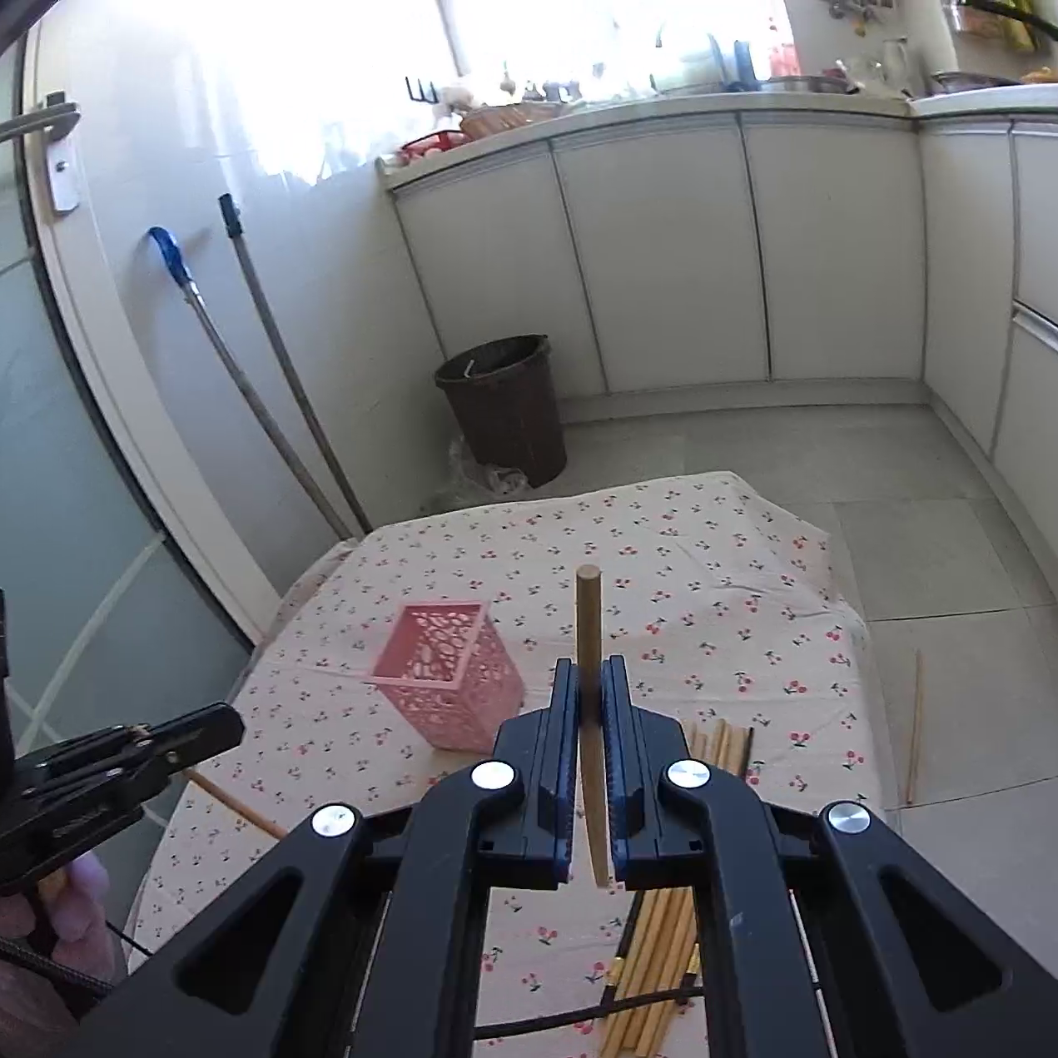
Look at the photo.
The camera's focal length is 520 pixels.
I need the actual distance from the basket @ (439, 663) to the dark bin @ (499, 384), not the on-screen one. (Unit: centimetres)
70.0 cm
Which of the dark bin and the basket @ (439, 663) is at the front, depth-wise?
the basket
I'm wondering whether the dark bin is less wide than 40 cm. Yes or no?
yes
